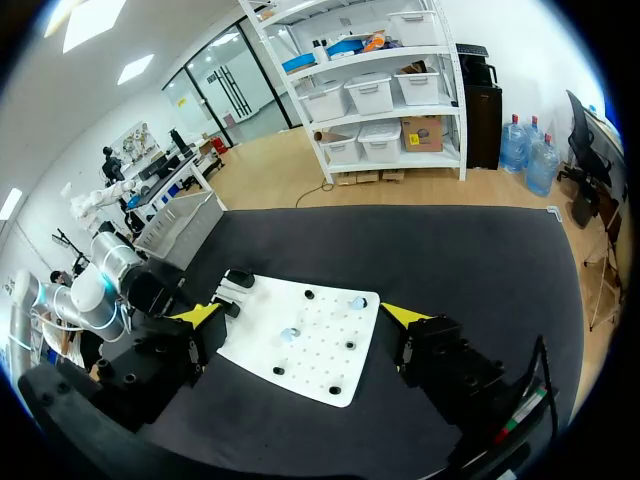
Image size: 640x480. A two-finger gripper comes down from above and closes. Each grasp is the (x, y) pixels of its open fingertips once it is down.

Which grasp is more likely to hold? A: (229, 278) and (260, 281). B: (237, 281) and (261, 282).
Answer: A

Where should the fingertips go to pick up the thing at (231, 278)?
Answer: [[236, 300], [248, 264]]

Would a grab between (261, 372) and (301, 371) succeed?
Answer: Yes

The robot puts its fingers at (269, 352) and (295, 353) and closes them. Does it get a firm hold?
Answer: No

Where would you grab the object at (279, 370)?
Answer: [[279, 382], [281, 360]]

